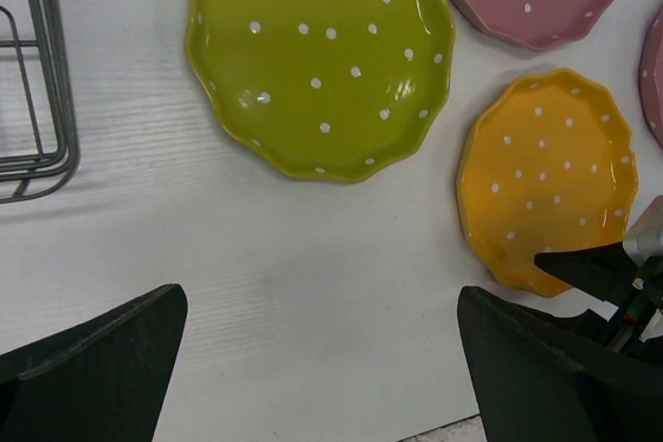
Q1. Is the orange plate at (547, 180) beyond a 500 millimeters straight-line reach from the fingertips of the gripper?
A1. No

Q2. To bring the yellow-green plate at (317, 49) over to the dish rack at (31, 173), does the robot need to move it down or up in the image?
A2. Down

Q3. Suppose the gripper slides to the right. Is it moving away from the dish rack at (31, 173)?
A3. Yes

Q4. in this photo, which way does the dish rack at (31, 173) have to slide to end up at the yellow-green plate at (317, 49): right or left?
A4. Right

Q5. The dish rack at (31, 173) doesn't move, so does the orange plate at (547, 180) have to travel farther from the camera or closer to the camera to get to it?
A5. Closer

